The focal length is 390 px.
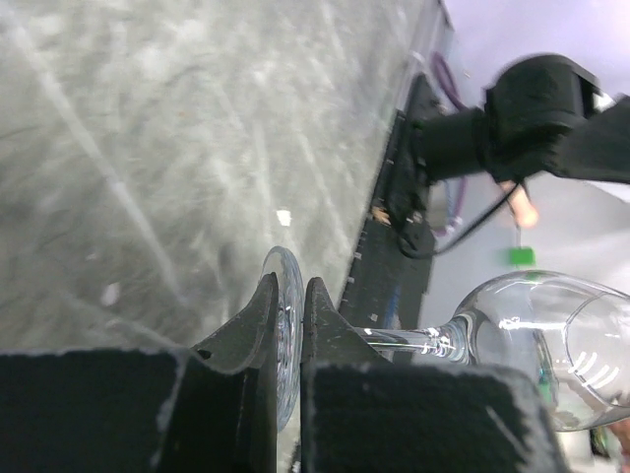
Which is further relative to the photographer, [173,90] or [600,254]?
[600,254]

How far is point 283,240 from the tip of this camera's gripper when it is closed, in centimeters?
7.6

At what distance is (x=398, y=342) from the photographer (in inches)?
6.46

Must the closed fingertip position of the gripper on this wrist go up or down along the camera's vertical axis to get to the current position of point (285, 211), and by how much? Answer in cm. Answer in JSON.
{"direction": "up", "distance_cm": 3.4}

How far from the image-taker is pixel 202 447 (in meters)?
0.039

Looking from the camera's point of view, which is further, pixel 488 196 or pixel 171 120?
pixel 488 196

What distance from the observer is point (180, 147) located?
0.570 feet

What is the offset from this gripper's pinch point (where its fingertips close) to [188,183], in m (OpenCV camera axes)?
(-0.051, -0.043, 0.026)

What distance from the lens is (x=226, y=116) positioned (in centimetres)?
19.8

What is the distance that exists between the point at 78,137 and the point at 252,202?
0.287 feet

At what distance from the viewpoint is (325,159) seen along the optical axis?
0.267 m

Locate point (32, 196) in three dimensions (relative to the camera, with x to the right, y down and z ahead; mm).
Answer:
(-93, -14, 126)

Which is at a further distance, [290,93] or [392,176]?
[392,176]

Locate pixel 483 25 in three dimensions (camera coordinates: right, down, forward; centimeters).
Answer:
(24.3, -30.6, 54.5)

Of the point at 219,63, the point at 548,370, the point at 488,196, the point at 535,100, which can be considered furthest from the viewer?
the point at 488,196

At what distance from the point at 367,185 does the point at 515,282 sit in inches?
6.16

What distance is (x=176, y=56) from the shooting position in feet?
0.581

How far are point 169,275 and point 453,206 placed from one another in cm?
39.6

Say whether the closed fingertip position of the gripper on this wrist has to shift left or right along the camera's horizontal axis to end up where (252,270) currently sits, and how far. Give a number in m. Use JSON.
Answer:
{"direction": "left", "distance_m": 0.026}

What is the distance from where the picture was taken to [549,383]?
6.17 inches

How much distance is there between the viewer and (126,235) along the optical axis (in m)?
0.150

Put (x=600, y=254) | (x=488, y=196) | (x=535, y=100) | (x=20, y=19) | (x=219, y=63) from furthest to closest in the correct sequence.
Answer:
(x=600, y=254) > (x=488, y=196) > (x=535, y=100) > (x=219, y=63) > (x=20, y=19)

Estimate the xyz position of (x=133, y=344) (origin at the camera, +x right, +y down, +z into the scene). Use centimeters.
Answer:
(-6.9, 4.1, 14.7)

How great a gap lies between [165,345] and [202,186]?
73 millimetres

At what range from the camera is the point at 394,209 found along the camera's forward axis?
32.3cm

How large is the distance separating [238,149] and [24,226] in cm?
10.5

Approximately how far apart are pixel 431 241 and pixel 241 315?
0.330m
